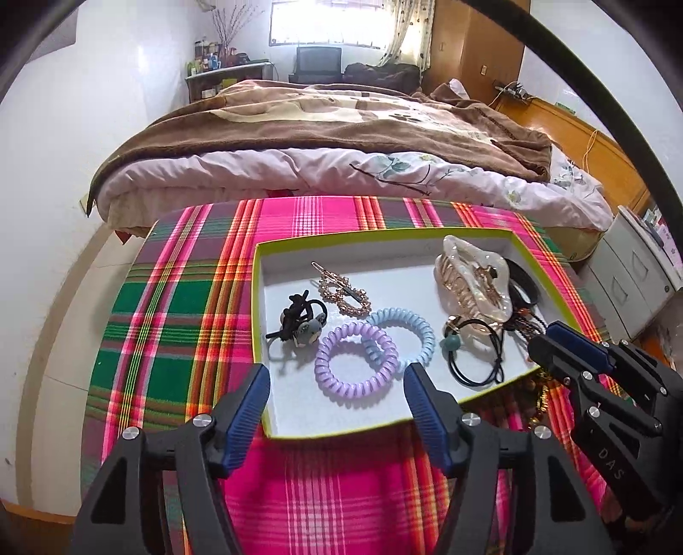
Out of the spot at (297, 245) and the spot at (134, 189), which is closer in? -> the spot at (297, 245)
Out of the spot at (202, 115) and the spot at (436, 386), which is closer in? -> the spot at (436, 386)
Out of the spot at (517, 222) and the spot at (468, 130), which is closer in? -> the spot at (517, 222)
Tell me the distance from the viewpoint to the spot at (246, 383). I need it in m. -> 0.099 m
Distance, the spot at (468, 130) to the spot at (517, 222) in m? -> 1.049 m
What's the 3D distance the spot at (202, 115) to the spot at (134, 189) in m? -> 0.317 m
